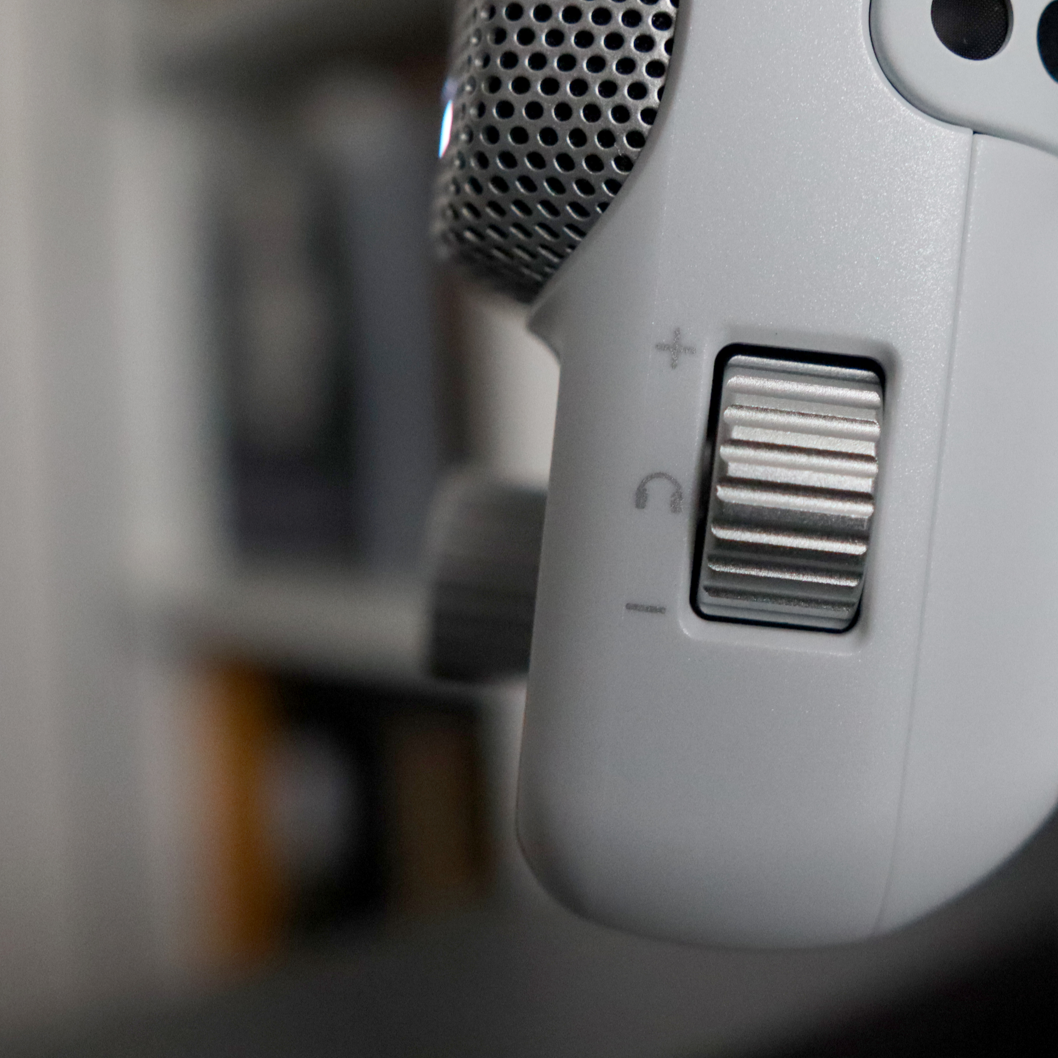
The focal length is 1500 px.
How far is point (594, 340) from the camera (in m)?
0.103
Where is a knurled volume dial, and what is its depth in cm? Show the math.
Position in the image: (790, 494)
Edge pixels: (775, 624), (805, 363)
Size in pixels = √((805 − 775)² + (624 − 363)²) = 263 px
Physical size ≈ 1.8 cm
Depth = focal length × physical size ÷ size in pixels = 1500 × 1.8 ÷ 263 = 10.3 cm
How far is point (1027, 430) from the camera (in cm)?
10.4
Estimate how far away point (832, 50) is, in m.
0.101
